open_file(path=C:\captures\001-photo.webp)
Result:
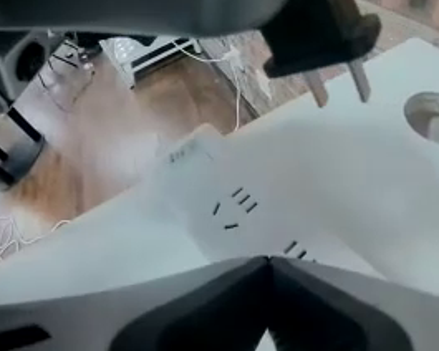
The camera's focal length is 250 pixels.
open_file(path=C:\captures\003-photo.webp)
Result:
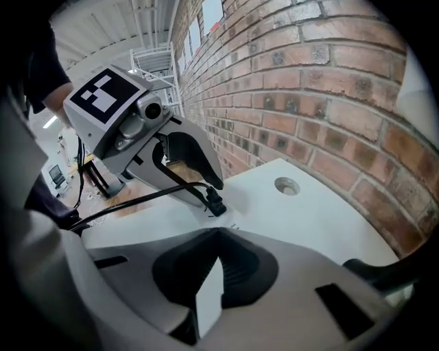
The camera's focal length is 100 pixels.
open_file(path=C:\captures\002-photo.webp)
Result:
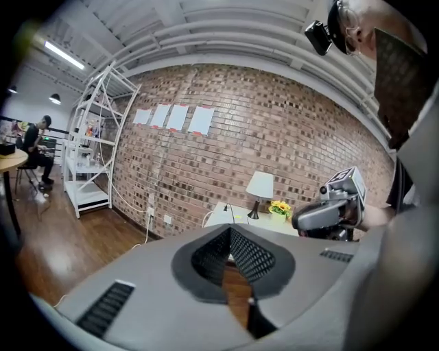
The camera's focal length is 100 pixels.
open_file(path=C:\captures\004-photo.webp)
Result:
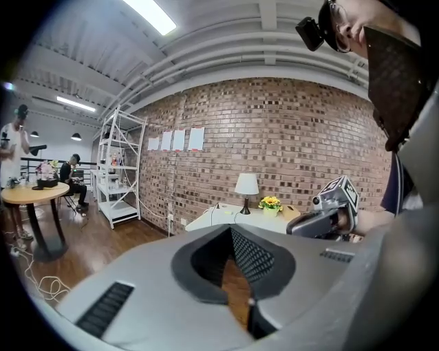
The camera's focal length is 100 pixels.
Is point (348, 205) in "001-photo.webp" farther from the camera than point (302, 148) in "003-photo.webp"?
No
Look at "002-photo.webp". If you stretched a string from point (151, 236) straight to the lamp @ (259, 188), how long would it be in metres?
1.38 m
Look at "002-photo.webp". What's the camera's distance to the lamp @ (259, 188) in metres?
0.69 m
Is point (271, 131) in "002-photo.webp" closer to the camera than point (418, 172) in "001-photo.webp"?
No
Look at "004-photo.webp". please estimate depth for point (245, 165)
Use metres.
1.05 m
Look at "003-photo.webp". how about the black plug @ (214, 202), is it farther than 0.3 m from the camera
No
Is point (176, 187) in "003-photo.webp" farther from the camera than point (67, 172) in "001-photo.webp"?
No
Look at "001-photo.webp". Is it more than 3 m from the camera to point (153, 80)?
No
